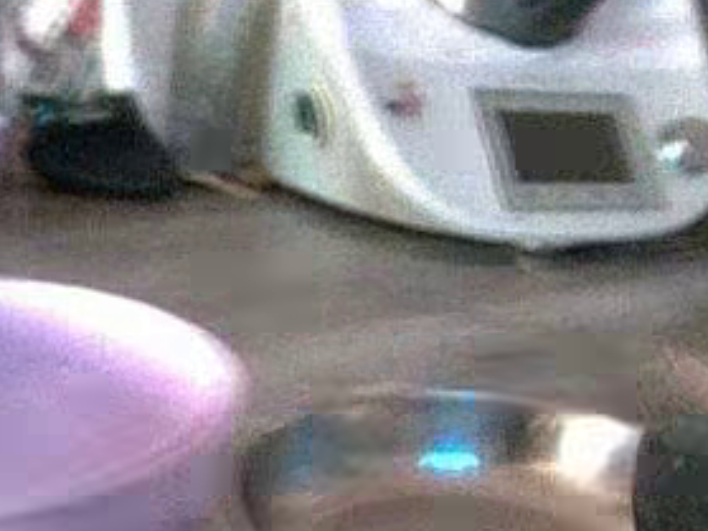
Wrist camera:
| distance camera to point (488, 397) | 34.0 centimeters. |
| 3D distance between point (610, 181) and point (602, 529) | 38.9 centimeters. |
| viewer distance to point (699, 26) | 75.8 centimeters. |
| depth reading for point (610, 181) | 66.5 centimeters. |
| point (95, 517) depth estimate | 18.8 centimeters. |
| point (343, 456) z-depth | 31.0 centimeters. |
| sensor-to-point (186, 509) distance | 21.7 centimeters. |
